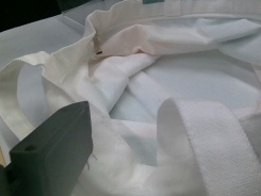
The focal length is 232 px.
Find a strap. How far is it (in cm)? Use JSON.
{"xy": [227, 166], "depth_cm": 8.6}
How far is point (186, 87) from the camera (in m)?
0.27
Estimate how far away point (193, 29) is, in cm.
29.3
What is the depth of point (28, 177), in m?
0.06
